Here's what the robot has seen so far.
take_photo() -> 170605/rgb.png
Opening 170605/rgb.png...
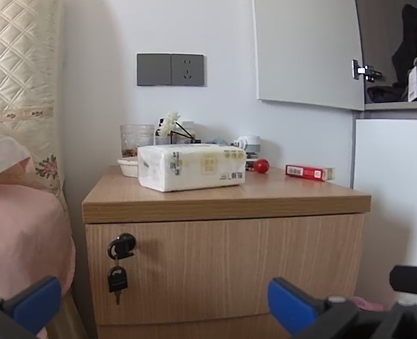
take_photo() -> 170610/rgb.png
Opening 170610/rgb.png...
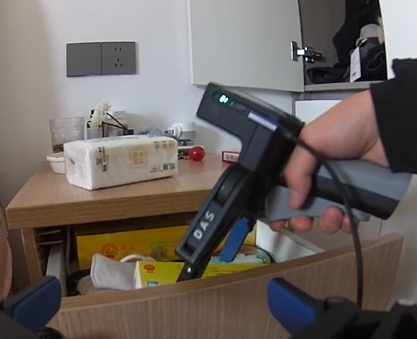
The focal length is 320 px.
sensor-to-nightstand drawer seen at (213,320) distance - 212 millimetres
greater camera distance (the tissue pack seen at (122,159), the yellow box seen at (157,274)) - the tissue pack
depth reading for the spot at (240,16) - 817 millimetres
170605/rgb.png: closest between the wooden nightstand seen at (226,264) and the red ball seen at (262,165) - the wooden nightstand
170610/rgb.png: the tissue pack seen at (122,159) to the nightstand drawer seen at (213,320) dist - 239 millimetres
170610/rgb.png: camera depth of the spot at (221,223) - 224 millimetres
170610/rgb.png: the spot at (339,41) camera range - 928 millimetres
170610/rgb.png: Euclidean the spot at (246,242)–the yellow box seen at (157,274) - 205 millimetres
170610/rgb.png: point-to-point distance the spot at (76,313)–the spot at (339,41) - 1048 millimetres
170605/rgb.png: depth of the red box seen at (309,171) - 572 millimetres
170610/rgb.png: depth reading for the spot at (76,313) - 171 millimetres
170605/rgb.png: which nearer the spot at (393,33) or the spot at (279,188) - the spot at (279,188)
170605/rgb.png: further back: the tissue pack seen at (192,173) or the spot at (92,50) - the spot at (92,50)
